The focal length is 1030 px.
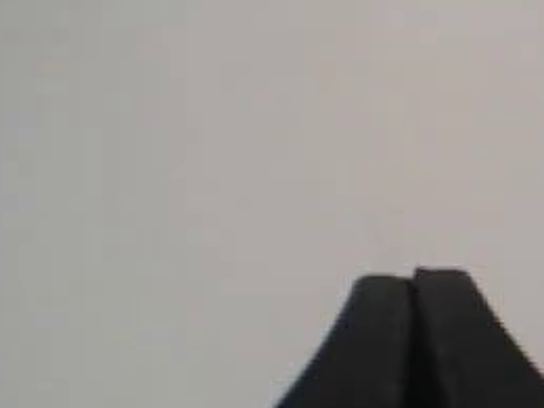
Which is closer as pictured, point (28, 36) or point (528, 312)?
point (528, 312)

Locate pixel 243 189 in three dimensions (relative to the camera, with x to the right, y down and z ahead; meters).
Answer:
(-0.012, -0.006, 0.446)

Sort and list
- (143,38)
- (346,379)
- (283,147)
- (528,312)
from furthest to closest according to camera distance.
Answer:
(143,38) > (283,147) > (528,312) > (346,379)

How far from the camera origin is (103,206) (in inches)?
18.19

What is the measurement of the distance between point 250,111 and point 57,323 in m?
0.13

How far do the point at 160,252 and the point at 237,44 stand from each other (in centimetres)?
14.3

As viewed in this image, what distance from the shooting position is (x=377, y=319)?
102 millimetres

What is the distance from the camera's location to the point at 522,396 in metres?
0.09

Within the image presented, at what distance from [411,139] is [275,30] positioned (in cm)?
12.2

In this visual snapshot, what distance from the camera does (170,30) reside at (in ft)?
1.81

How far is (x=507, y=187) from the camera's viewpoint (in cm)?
41.0

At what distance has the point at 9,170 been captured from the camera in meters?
0.50

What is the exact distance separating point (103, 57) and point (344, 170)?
17.0cm

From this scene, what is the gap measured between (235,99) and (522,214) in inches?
6.37

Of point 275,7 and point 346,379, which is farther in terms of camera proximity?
point 275,7

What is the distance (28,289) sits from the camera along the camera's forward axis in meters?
0.44

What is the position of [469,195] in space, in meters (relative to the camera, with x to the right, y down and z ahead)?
(0.080, -0.003, 0.411)

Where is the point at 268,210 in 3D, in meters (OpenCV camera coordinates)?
(-0.001, 0.003, 0.433)

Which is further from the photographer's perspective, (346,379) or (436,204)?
(436,204)

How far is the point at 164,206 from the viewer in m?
0.45

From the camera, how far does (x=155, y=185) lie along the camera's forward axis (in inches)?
18.25

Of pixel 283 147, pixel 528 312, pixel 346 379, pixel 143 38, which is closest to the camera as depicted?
pixel 346 379

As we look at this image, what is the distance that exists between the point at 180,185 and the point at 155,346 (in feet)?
0.29
